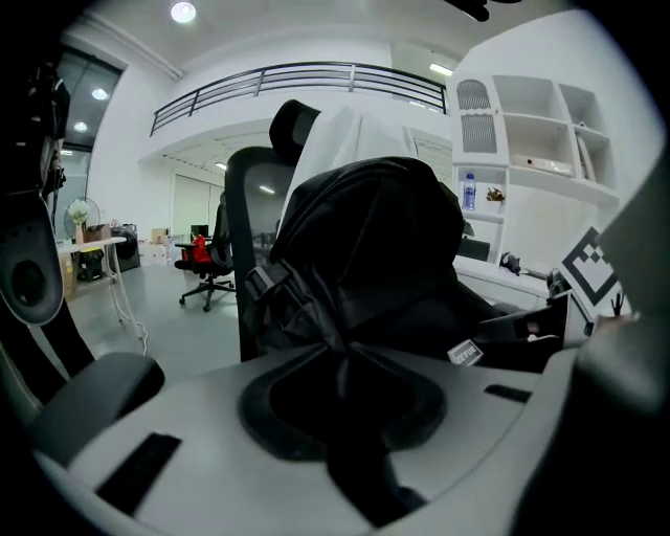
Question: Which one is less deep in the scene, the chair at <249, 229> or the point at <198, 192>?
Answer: chair at <249, 229>

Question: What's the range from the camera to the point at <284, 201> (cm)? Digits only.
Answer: 29.4

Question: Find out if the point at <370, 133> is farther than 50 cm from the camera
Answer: Nope.

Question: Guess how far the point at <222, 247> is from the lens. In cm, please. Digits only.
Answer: 131.6

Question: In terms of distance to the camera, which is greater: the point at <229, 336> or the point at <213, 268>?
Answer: point at <213, 268>

